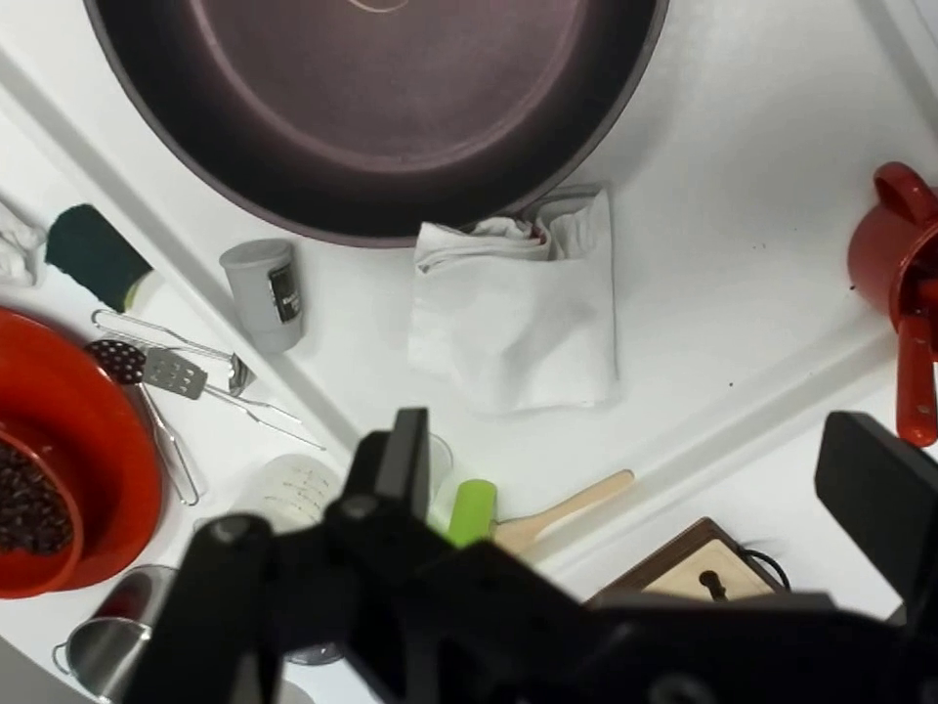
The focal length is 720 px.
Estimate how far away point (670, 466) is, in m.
0.51
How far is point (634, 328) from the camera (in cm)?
48.2
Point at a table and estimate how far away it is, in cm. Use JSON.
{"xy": [779, 494], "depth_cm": 51.9}
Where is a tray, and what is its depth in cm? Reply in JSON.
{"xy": [710, 244], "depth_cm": 45.8}
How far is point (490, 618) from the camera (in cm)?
8.4
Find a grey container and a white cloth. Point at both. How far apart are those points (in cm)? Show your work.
Grey container: pixel (265, 294), depth ≈ 46.8 cm
White cloth: pixel (523, 331), depth ≈ 41.9 cm
Gap in the image plane ≈ 16.7 cm
Depth gap = 46.8 − 41.9 = 4.9 cm
Distance = √(gap in the image plane² + depth gap²) = √(16.7² + 4.9²) = 17.4 cm
